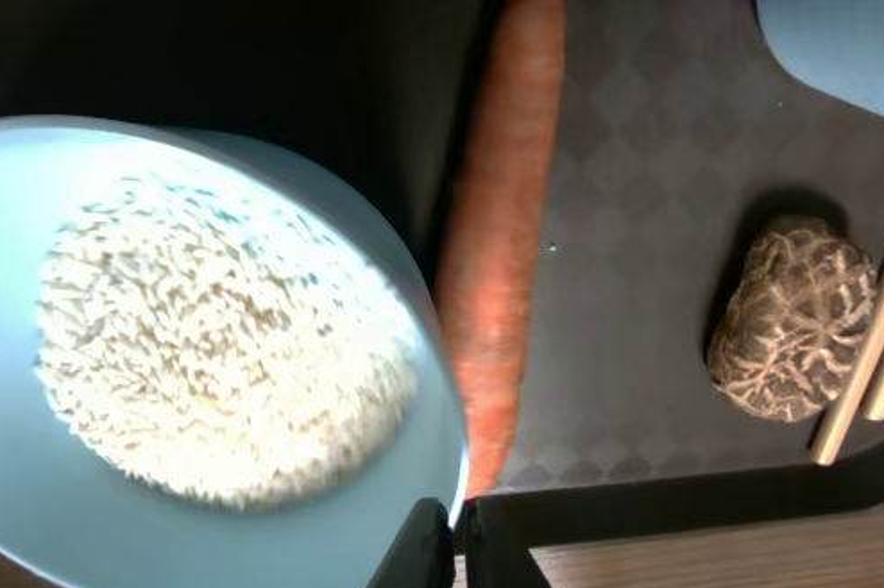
Measured against the claw, the light-blue bowl at [204, 569] lies left.
The lateral and vertical move bringing the gripper in line with the black tray at [331, 77] is 0.028m to the left and 0.064m up.
The side of the gripper that the rice at [224, 369] is on is the left.
The distance between the lens and the rice at [224, 369] is 0.138m.
In the gripper's camera frame, the direction toward the light-blue bowl at [204, 569] is down.
Along the tool axis, the black tray at [331, 77] sits beyond the tool tip by 0.074m.
